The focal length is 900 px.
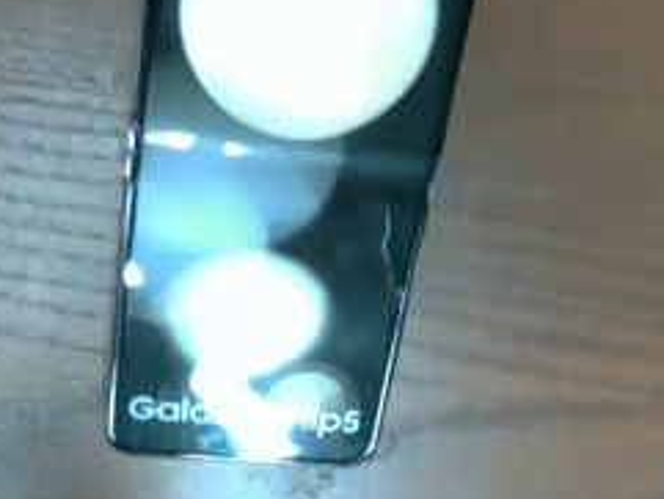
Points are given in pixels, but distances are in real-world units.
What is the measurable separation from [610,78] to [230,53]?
0.09 meters

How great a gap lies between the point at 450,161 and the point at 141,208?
0.244 ft

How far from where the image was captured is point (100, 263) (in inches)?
8.47

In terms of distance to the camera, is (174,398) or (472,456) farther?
(472,456)

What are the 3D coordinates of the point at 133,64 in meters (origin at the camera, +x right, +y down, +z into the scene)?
(-0.045, -0.041, 0.195)

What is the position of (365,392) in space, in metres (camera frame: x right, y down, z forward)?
(0.008, 0.036, 0.234)

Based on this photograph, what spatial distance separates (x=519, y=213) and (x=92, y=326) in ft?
0.36

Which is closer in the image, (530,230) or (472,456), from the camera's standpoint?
(530,230)

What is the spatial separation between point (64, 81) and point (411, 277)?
0.10 meters

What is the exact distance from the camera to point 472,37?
20.5 cm

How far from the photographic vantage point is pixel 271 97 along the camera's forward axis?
0.641 feet

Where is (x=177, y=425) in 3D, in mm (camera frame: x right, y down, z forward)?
(-40, 45, 230)

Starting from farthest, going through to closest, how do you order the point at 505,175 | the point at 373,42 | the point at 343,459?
the point at 343,459 → the point at 505,175 → the point at 373,42

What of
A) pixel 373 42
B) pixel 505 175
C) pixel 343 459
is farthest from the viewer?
pixel 343 459

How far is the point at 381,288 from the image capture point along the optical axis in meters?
0.22

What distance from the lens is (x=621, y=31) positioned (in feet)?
0.69

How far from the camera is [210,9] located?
185 millimetres

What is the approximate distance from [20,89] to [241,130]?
0.165 ft

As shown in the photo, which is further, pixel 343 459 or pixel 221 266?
pixel 343 459

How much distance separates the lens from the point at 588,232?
9.16 inches

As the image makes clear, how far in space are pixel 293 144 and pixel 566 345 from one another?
9.7 centimetres

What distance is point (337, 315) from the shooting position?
224mm

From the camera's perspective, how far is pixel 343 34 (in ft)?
0.63
